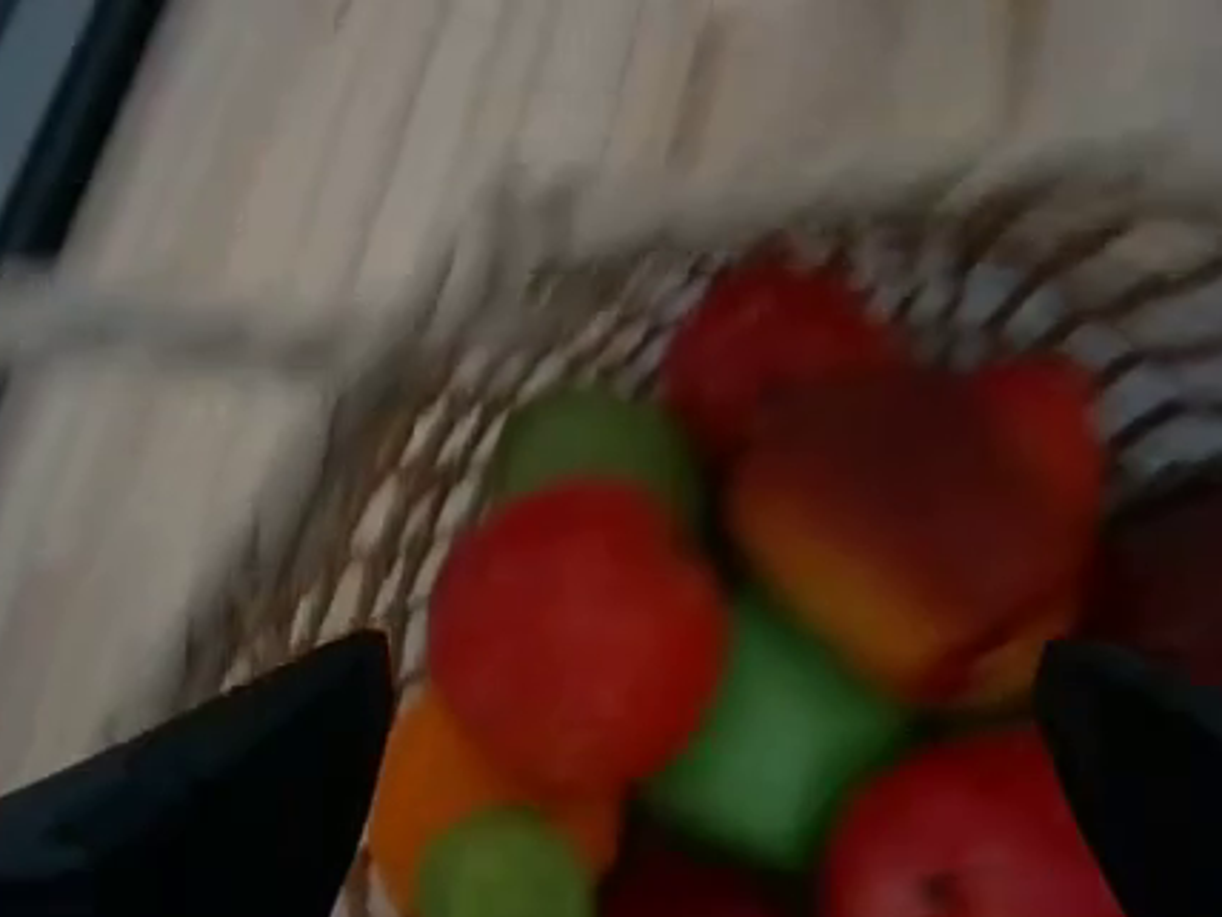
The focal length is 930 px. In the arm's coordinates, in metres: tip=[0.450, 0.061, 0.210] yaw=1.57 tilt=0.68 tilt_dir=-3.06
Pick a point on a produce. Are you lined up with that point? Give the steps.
Produce: pixel (506, 884)
Going straight down, the gripper lands at: (728, 767)
Error right in the picture ~ -0.052 m
Error up in the picture ~ -0.028 m
Picture right, in the arm's axes = (cos(yaw), sin(yaw)) = (cos(1.57), sin(1.57)) = (0.001, 1.000)
Picture up, in the arm's axes = (-sin(yaw), cos(yaw)) = (-1.000, 0.001)
Move = error right * picture right + error up * picture up = -0.052 * (0.001, 1.000) + (-0.028) * (-1.000, 0.001) = (0.028, -0.052) m
Goal = tip + move = (0.450, 0.061) + (0.028, -0.052) = (0.478, 0.009) m
Distance to move = sqrt(0.028**2 + (-0.052)**2) = 0.059 m
Lined up (within 0.02 m)? 0.059 >= 0.02, so no
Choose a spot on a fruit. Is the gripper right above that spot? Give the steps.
Fruit: pixel (575, 647)
Going straight down, the gripper lands at: (728, 767)
Error right in the picture ~ -0.033 m
Error up in the picture ~ 0.022 m
Picture right, in the arm's axes = (cos(yaw), sin(yaw)) = (cos(1.57), sin(1.57)) = (0.001, 1.000)
Picture up, in the arm's axes = (-sin(yaw), cos(yaw)) = (-1.000, 0.001)
Move = error right * picture right + error up * picture up = -0.033 * (0.001, 1.000) + 0.022 * (-1.000, 0.001) = (-0.022, -0.033) m
Goal = tip + move = (0.450, 0.061) + (-0.022, -0.033) = (0.428, 0.028) m
Distance to move = sqrt((-0.022)**2 + (-0.033)**2) = 0.040 m
Lined up (within 0.02 m)? 0.040 >= 0.02, so no
